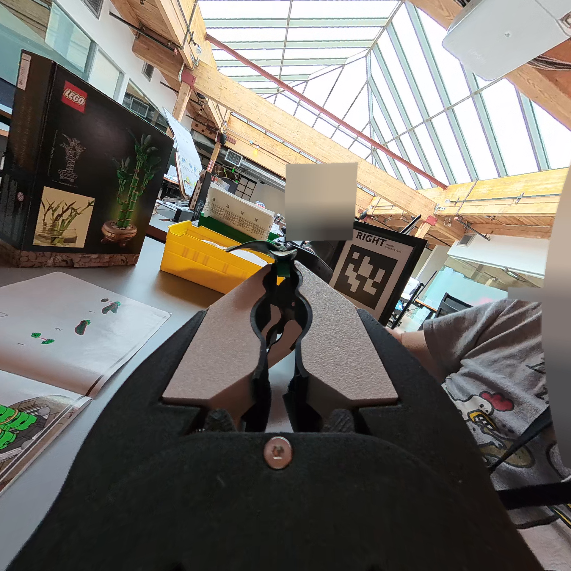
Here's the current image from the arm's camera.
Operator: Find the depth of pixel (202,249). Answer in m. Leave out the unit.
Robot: 0.537
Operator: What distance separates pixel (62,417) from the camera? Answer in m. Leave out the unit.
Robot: 0.188
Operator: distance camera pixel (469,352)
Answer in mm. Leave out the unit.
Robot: 377
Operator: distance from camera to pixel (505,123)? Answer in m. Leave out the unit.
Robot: 4.855
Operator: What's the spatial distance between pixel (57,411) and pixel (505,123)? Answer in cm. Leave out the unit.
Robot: 739.0
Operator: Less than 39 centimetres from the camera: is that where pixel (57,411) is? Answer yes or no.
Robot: yes
